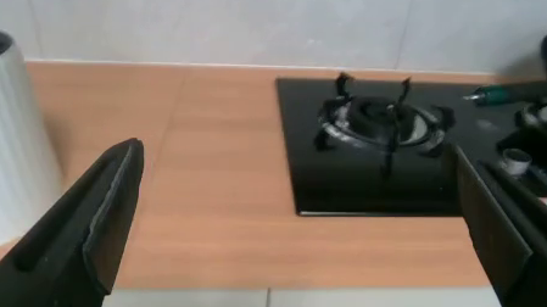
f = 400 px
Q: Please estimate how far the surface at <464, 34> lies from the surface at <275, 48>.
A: approx 0.412 m
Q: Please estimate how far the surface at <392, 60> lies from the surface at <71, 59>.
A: approx 0.692 m
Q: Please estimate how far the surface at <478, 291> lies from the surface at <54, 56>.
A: approx 0.865 m
